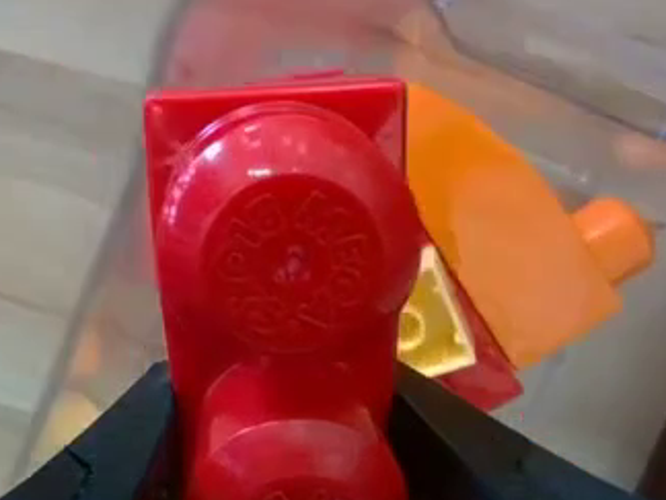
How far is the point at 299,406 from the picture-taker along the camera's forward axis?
7.9 centimetres

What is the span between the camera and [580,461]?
0.269 metres

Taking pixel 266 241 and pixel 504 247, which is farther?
pixel 504 247

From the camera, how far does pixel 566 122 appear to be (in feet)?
0.812

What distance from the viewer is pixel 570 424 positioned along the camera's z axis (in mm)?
266

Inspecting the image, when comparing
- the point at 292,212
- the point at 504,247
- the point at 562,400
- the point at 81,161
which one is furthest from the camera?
the point at 562,400

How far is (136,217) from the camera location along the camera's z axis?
0.792 ft

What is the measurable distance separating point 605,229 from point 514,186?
3.4cm

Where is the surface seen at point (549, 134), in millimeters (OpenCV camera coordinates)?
(73, -39, 248)

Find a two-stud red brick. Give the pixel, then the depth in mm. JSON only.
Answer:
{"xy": [278, 363], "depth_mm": 81}

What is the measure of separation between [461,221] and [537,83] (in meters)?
0.065

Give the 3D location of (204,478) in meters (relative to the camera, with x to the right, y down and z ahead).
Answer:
(-0.015, 0.026, 0.075)

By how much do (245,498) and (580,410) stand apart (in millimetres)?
220

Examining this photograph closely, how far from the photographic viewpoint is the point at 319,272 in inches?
2.89

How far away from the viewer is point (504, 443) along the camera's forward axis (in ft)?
0.256

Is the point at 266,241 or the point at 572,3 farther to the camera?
the point at 572,3

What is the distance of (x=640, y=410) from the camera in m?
0.267

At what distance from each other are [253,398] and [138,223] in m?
0.176
